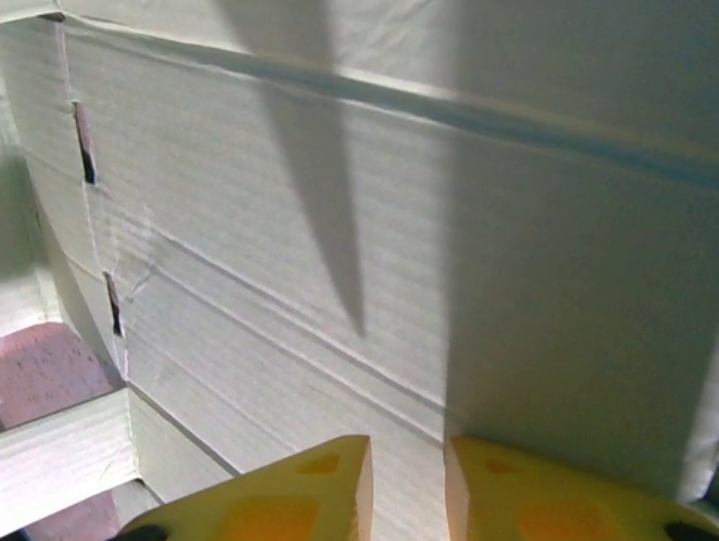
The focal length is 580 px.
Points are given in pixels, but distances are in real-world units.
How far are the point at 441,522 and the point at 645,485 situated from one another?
0.040m

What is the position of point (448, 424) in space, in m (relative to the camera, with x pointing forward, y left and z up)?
(0.091, -0.014, -0.024)

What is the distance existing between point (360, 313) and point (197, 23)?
0.181 ft

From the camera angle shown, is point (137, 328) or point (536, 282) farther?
point (137, 328)

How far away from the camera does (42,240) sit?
0.185 m

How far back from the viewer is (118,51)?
0.116 metres

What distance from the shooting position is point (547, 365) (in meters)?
0.074

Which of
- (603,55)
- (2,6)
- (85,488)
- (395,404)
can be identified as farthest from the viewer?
(85,488)

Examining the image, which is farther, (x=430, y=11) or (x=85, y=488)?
(x=85, y=488)

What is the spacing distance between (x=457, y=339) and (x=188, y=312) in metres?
0.075

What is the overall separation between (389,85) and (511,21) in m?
0.019

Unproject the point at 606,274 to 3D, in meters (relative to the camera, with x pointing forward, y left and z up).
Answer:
(0.064, -0.028, -0.001)

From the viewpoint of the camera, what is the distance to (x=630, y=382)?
0.220 feet

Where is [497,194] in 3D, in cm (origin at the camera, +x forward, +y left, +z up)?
(7.0, -1.7, 0.9)

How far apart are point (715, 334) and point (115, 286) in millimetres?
143

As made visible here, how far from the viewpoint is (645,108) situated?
55mm

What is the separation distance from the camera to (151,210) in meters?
0.131

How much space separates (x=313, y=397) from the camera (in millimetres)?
113

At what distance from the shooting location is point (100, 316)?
0.175m

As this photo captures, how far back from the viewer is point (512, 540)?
0.200 ft

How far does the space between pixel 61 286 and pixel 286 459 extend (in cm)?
13.6

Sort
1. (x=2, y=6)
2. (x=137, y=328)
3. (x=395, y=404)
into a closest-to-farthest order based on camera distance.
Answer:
(x=395, y=404)
(x=2, y=6)
(x=137, y=328)

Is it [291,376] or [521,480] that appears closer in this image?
[521,480]
